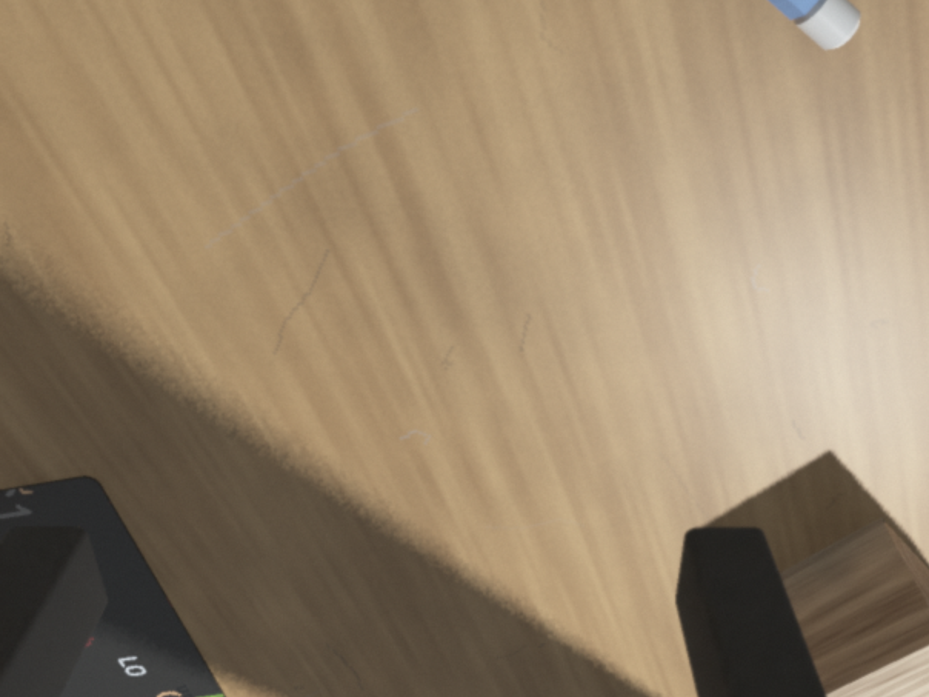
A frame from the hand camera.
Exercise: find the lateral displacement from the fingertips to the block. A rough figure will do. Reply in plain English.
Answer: The left-right offset of the block with respect to the end effector is 9 centimeters right.
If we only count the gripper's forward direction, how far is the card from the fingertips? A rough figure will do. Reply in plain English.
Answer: Looking down the gripper's axis, the fingertips are behind the card by 10 centimeters.
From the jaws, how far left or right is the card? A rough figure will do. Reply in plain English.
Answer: The side-to-side move that centers the gripper on the card is 8 centimeters left.
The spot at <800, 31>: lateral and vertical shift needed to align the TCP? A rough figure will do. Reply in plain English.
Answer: The planar move that aligns the end effector with the spot at <800, 31> is 6 centimeters right and 3 centimeters up.
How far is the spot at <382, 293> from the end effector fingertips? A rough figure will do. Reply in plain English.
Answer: Distance from the fingertips to the spot at <382, 293>: 10 centimeters.
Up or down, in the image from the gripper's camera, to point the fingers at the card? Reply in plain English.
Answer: Going by the hand-eye camera, the hand must shift toward the card down.
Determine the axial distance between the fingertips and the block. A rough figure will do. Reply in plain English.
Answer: Measured along the approach axis, the fingertips are short of the block by 7 centimeters.
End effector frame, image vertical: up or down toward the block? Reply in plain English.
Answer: In the wrist camera frame, the gripper points at the block by going down.
